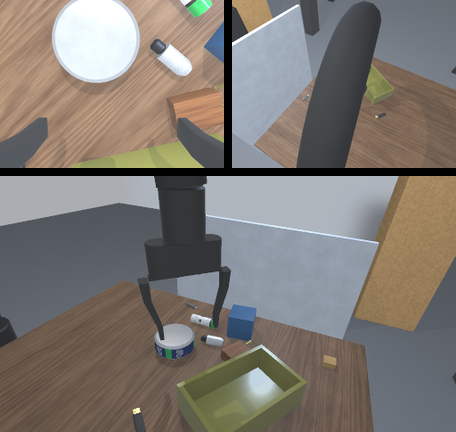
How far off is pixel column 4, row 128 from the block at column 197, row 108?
Roughly 8.8 inches
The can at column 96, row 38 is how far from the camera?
Roughly 7.1 inches
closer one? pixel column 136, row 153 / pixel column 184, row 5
Pixel column 184, row 5
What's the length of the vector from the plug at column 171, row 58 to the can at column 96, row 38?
Roughly 3.2 inches
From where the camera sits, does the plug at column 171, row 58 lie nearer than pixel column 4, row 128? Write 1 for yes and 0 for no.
1
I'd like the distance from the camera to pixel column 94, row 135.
Roughly 9.3 inches
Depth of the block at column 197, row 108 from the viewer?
Roughly 8.1 inches
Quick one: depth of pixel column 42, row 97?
Roughly 8.9 inches
